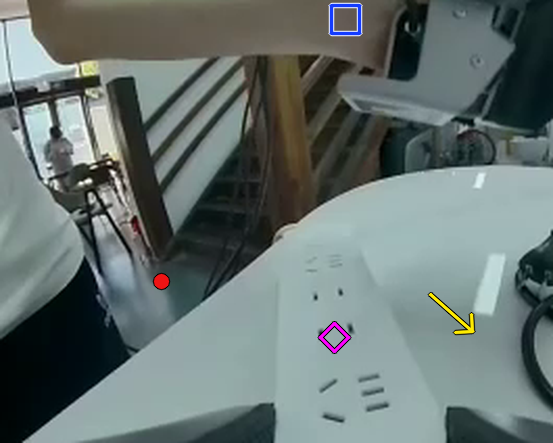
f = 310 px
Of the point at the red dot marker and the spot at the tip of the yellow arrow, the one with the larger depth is the point at the red dot marker.
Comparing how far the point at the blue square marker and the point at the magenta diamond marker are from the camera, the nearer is the point at the magenta diamond marker.
